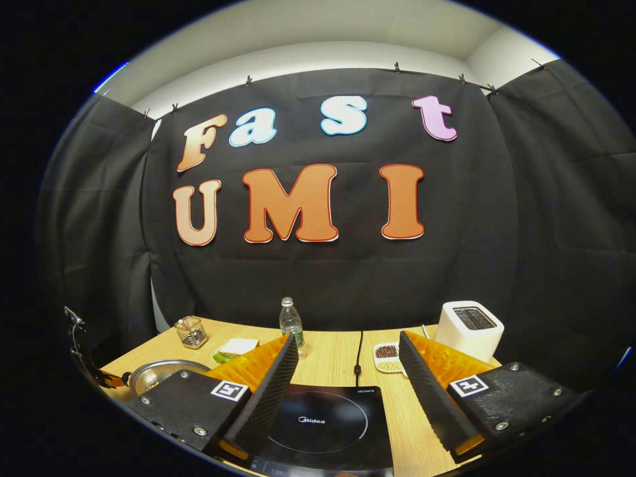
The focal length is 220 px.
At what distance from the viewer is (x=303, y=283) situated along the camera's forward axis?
760 millimetres

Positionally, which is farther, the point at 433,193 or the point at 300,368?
the point at 433,193

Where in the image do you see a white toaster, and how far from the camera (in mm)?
(469, 328), 324 mm

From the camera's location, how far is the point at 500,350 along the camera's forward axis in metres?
0.556

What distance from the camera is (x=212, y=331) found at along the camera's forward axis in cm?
68.9

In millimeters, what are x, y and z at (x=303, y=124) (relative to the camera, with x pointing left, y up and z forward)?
(75, 518, 744)

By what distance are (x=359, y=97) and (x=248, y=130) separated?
0.506 meters

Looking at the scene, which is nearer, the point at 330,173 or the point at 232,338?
the point at 232,338

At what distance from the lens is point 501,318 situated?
0.610 metres

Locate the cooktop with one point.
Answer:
(322, 424)

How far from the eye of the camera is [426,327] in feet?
1.949

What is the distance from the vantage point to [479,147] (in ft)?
2.045

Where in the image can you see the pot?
[167, 374]

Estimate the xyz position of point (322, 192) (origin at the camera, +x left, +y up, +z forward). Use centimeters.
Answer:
(-1.5, 18.4, 73.4)

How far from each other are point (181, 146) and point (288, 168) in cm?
67.6

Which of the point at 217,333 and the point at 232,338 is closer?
the point at 232,338

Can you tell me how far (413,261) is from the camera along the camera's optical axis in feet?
2.261

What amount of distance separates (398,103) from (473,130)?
360 mm

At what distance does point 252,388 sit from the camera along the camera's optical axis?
0.074 meters

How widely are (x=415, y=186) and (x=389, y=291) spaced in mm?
441
